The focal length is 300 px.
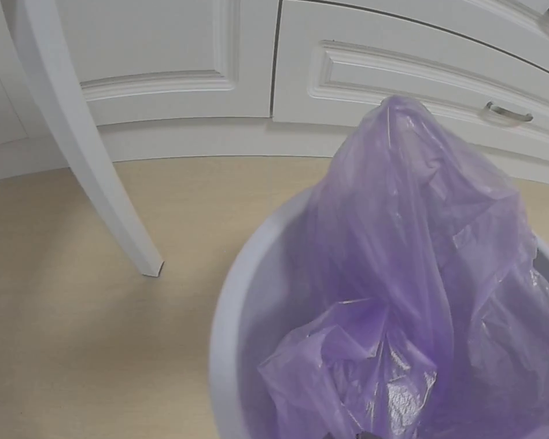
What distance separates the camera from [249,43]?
0.375 meters

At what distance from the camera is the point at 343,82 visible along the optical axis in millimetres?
418

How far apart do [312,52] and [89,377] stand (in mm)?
489

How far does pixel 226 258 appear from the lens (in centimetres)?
41.8

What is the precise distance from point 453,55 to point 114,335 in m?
0.587

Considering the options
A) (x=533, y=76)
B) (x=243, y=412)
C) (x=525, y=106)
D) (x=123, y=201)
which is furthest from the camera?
(x=525, y=106)

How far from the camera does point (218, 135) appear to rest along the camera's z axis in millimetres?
501

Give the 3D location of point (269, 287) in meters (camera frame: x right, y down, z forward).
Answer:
(-0.003, 0.034, 0.153)

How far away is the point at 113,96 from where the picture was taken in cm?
42.1

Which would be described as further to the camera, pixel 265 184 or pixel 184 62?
pixel 265 184

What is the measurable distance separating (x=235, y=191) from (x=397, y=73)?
30.1 centimetres

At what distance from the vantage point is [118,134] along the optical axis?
18.90 inches

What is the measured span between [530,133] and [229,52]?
0.546 metres

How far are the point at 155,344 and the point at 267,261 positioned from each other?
274mm

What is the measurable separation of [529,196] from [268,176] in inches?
22.68

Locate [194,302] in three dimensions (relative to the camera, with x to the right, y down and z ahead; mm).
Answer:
(-105, 102, 379)

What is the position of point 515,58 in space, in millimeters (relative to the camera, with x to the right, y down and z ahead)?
(337, -268, 342)

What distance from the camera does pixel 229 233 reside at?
17.46 inches

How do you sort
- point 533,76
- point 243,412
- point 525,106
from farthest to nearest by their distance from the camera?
point 525,106
point 533,76
point 243,412

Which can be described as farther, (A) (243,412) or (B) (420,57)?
(B) (420,57)

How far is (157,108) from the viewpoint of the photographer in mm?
444

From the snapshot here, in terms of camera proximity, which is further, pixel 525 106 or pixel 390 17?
pixel 525 106

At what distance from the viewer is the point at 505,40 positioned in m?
0.325
